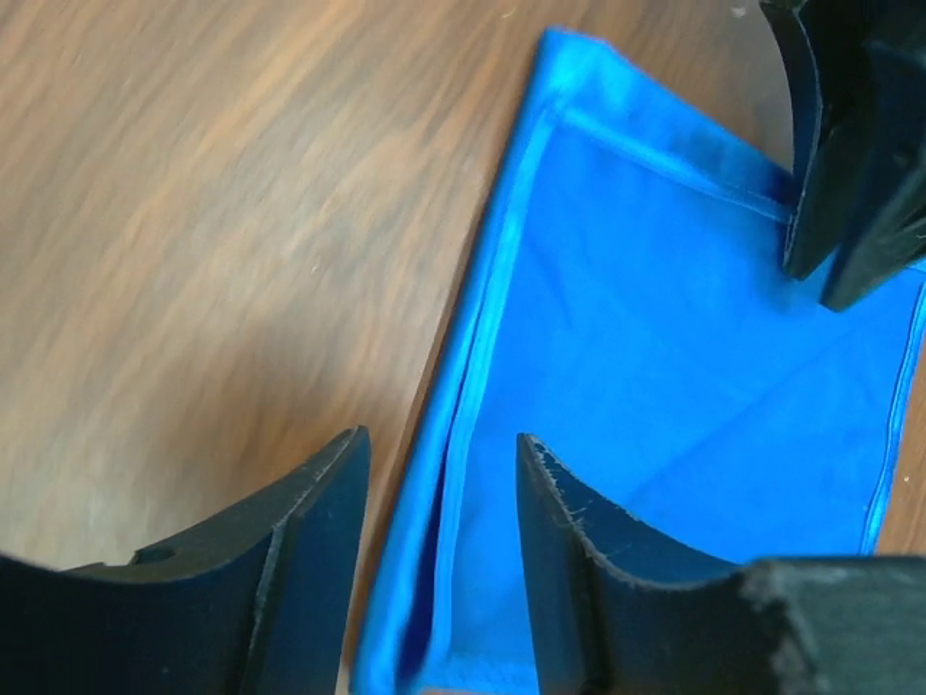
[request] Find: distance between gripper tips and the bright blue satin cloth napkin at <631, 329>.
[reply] Roughly 11.5 centimetres
